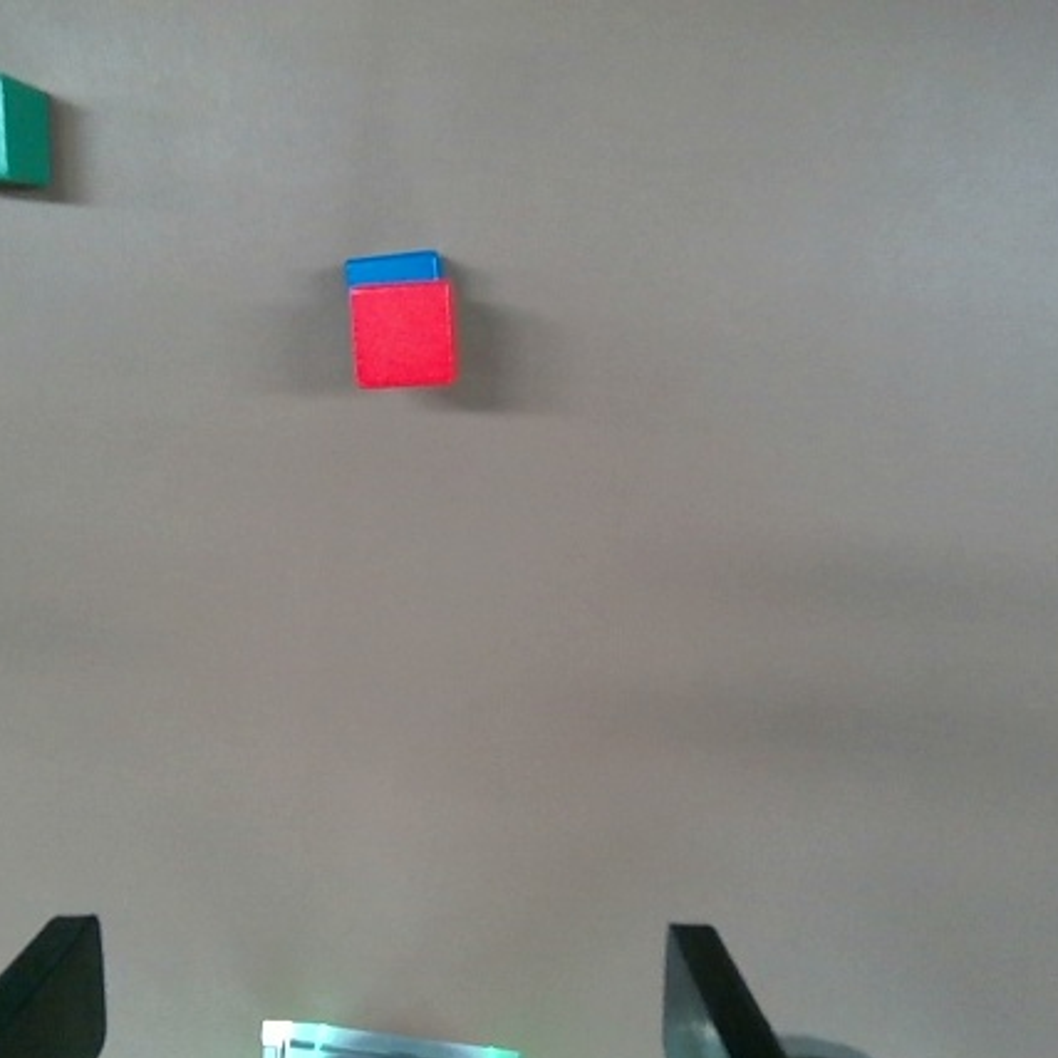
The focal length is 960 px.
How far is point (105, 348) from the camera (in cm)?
56.5
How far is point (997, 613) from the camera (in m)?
0.595
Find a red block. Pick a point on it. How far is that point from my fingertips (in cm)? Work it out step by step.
Where the fingertips would meet: at (394, 947), depth ≈ 16.4 cm
Red block: at (405, 323), depth ≈ 47.3 cm
Ahead = object depth - fingertip depth = 47.3 - 16.4 = 30.9 cm
Right of the fingertips ≈ -1.5 cm
Down from the fingertips ≈ -19.6 cm
Straight-line distance = √(ahead² + right² + down²) = √(30.9² + (-1.5)² + (-19.6)²) = 36.6 cm
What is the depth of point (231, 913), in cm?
68.4
